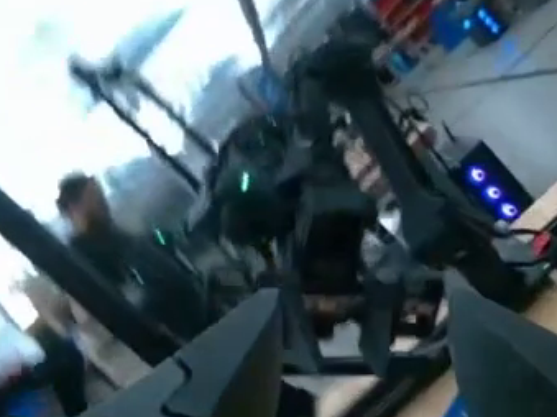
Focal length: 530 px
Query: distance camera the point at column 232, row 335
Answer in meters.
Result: about 0.08 m
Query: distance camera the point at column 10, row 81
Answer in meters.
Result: about 4.00 m
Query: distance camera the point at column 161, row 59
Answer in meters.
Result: about 4.44 m
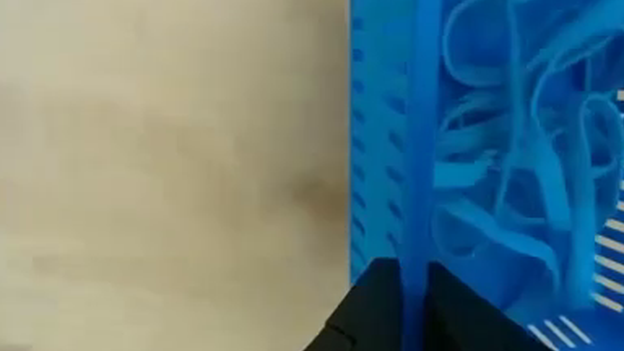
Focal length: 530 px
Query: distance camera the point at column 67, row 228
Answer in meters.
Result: about 0.21 m
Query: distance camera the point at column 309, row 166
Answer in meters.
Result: about 0.22 m
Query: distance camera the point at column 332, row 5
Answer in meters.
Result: about 0.20 m
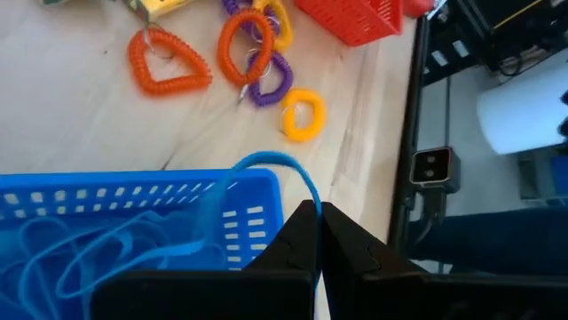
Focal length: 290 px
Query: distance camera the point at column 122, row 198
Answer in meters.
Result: about 0.14 m
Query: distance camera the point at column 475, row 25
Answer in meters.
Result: about 0.63 m
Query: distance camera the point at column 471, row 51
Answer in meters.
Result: about 0.66 m
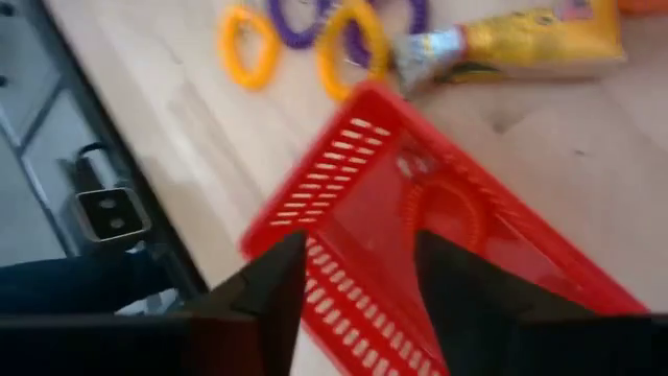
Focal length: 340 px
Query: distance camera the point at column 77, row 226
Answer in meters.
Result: about 0.24 m
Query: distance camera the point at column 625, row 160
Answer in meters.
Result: about 0.15 m
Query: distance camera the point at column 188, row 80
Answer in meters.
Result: about 0.26 m
